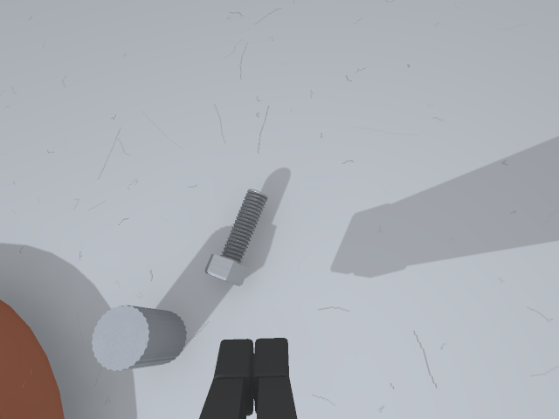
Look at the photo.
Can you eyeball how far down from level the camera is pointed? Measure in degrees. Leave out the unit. 69
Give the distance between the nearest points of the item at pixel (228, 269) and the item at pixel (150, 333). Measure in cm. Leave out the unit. 2.2
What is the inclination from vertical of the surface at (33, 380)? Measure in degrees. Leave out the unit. 71
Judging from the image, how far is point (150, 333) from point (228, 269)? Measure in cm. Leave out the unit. 3.6
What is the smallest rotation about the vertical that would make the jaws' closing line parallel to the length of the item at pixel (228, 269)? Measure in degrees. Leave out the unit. 67
